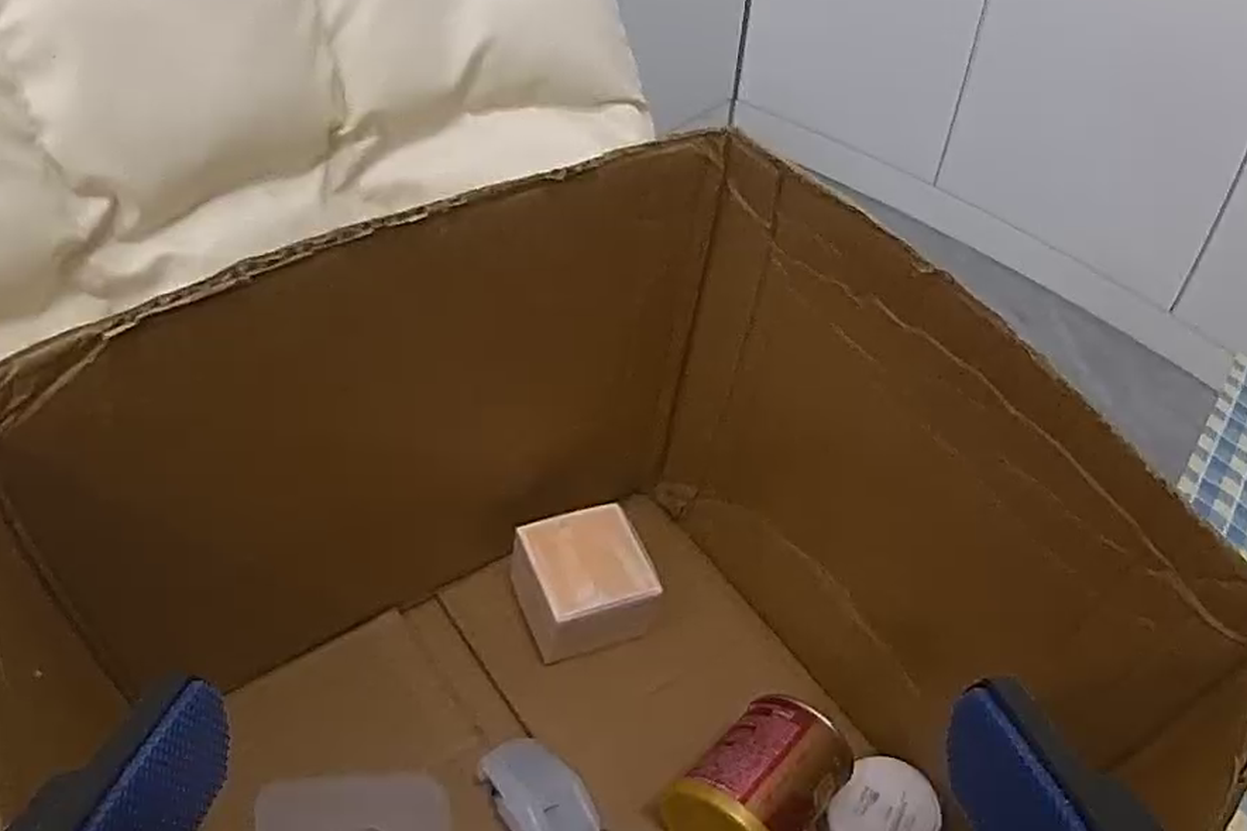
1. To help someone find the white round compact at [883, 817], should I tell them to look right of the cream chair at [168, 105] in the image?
yes
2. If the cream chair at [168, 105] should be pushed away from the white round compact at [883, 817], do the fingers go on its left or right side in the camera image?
right
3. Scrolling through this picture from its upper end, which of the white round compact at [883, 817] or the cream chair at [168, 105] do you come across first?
the cream chair
